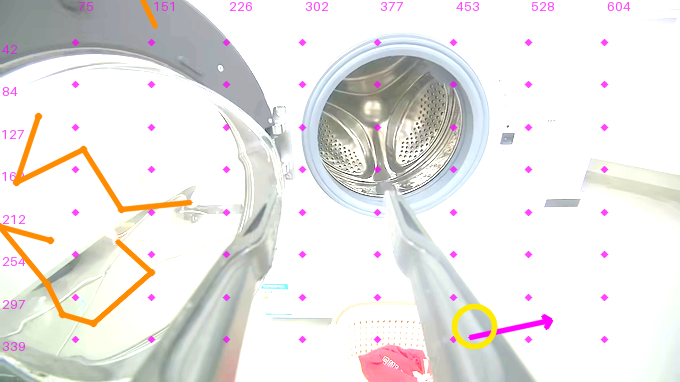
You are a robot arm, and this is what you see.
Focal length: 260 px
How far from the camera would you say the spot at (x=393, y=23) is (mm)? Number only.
405
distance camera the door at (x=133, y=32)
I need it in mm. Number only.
230
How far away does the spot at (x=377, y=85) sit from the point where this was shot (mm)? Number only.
785
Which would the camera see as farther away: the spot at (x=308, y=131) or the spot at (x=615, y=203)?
spot at (x=615, y=203)
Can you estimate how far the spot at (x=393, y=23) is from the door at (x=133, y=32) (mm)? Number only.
344
